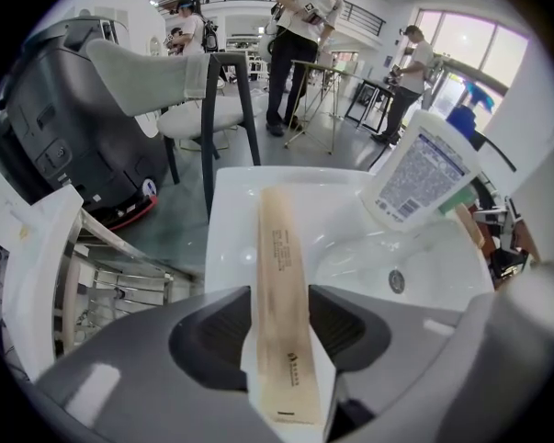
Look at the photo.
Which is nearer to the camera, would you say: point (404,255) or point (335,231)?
It looks like point (335,231) is nearer.
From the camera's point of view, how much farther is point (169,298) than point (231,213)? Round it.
Close to 0.36 m.
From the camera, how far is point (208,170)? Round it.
I'd estimate 0.43 m.
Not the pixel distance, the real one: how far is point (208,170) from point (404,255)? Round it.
0.62 m or so.
